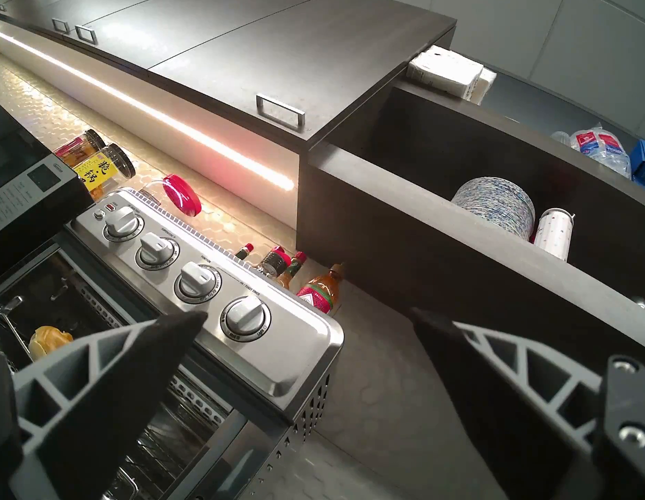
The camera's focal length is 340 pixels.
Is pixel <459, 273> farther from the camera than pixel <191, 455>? yes
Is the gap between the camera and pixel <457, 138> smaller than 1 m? yes
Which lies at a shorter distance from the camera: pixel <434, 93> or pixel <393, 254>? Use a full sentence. Between pixel <434, 93> and pixel <393, 254>, the one more in the foreground is pixel <393, 254>.
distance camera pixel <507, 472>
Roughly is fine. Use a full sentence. The camera sees pixel <507, 472> at a depth of 0.07 m.
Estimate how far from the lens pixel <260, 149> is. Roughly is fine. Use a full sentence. The estimated depth of pixel <260, 149> from the camera is 0.69 m.
